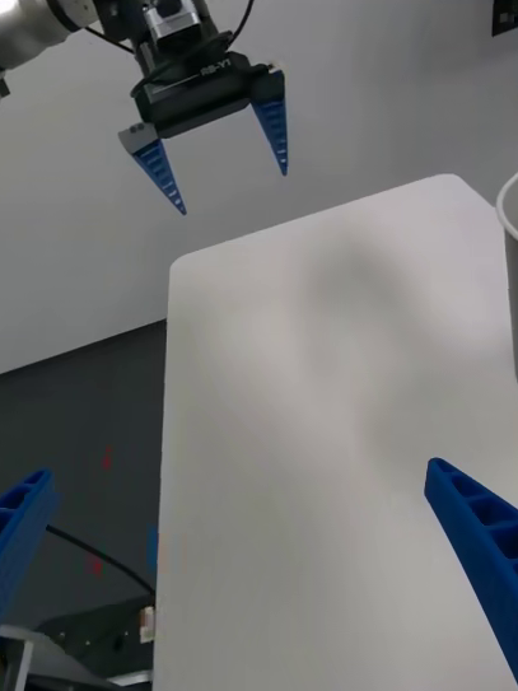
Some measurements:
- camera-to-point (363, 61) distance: 1.57 metres
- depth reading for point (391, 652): 0.44 metres
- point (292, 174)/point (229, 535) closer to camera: point (229, 535)
